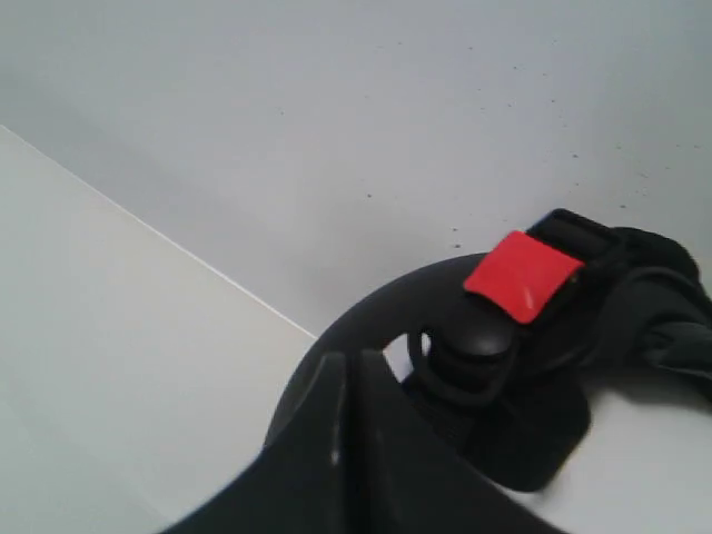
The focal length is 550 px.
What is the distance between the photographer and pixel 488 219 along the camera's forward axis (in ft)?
2.16

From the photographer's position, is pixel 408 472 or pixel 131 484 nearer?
pixel 408 472

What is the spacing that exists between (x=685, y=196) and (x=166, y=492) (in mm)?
762

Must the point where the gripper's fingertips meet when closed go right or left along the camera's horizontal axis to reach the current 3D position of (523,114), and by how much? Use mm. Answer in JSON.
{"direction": "right", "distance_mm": 170}

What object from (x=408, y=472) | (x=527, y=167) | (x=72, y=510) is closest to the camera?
(x=408, y=472)

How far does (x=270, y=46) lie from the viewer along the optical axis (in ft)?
2.17

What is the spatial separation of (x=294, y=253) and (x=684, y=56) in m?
0.61

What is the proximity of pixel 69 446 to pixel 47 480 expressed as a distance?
4.8cm

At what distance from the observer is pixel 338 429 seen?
8.5 cm

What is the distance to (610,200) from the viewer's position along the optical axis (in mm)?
564

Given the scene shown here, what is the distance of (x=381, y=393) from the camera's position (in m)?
0.10

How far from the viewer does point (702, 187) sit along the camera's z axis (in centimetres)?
50.9

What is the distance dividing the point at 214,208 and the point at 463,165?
1.588 ft

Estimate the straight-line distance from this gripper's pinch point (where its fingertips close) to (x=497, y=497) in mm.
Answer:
57

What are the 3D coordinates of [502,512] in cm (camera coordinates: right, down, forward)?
(1.7, 3.0, 6.2)

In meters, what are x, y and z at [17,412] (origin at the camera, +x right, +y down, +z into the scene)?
(-0.485, 0.243, 0.797)

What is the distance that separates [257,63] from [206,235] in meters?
0.41

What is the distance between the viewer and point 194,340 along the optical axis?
0.90 m

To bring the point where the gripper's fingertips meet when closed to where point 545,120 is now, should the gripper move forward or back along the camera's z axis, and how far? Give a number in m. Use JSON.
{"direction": "forward", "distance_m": 0.426}

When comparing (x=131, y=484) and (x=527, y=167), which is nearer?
(x=527, y=167)

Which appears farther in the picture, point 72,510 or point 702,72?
point 72,510

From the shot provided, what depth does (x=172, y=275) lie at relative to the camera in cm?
94.6

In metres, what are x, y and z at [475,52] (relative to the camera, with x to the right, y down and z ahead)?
(0.119, -0.186, 0.539)

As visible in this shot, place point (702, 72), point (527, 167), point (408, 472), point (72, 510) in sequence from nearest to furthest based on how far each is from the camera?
1. point (408, 472)
2. point (702, 72)
3. point (527, 167)
4. point (72, 510)

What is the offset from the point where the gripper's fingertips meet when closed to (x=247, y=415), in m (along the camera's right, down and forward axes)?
(-0.170, 0.244, 0.762)

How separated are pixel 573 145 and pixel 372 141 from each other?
0.23 meters

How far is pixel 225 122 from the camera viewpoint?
0.79m
